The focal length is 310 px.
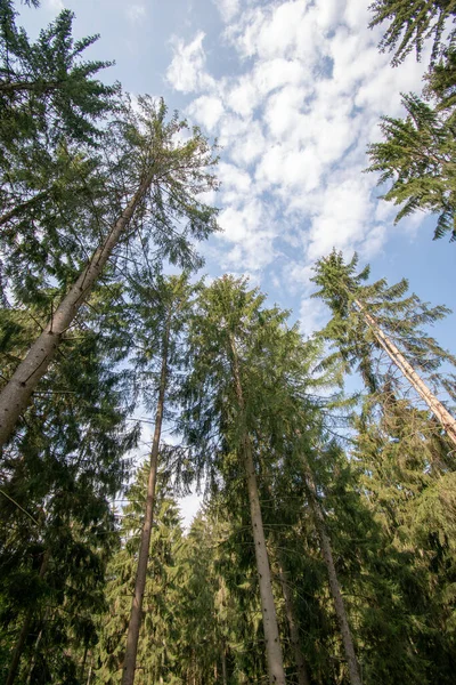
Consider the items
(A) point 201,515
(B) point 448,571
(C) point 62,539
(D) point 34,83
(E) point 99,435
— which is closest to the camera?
(D) point 34,83

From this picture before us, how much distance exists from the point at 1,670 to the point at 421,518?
11271 millimetres

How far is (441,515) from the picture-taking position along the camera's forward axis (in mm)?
8414

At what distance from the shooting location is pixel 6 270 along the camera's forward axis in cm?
665

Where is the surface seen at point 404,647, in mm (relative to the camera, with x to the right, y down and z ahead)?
(4879, 8447, 8516)

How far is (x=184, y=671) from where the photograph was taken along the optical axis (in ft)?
47.2

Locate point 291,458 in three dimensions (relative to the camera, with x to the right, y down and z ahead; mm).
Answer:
(1593, 2914, 7742)

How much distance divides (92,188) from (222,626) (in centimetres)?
1784

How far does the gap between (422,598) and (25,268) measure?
1539 centimetres

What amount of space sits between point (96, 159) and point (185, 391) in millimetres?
6403

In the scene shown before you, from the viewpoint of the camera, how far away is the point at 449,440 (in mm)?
9328

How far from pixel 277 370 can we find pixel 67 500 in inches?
242

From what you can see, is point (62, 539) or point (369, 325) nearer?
point (62, 539)

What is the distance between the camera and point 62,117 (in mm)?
6242

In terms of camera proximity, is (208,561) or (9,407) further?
(208,561)

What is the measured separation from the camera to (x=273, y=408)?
743 cm

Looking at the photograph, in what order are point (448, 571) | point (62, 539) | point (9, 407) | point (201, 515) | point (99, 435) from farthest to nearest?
point (201, 515), point (448, 571), point (99, 435), point (62, 539), point (9, 407)

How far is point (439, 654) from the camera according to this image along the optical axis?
966cm

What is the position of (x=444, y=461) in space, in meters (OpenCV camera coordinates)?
(6.48, 3.57, 9.22)

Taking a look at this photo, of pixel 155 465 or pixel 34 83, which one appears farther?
pixel 155 465

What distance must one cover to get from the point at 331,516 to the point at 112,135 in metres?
11.4

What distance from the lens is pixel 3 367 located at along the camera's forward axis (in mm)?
8688

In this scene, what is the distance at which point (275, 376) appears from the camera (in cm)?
812
